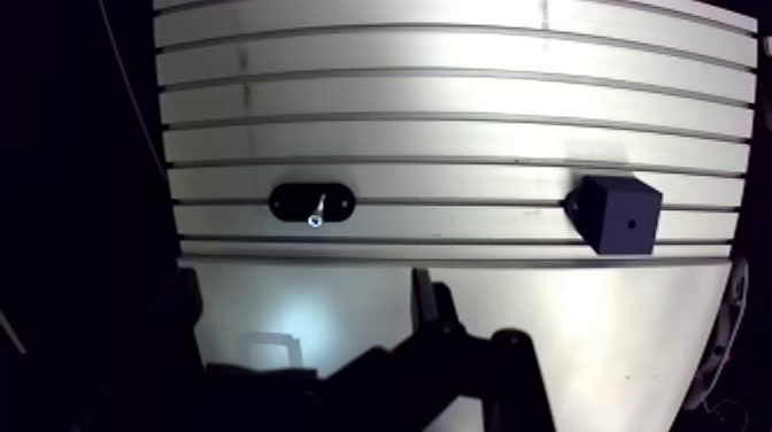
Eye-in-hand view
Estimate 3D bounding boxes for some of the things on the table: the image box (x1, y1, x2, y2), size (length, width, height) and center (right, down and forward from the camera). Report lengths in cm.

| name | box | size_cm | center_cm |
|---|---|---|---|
| dark blue box | [565, 176, 663, 255] | [9.5, 7.8, 6.7] | [26.3, -0.8, 46.5] |
| black oval plate | [269, 184, 356, 223] | [10.1, 4.1, 1.5] | [-8.7, -1.6, 51.3] |

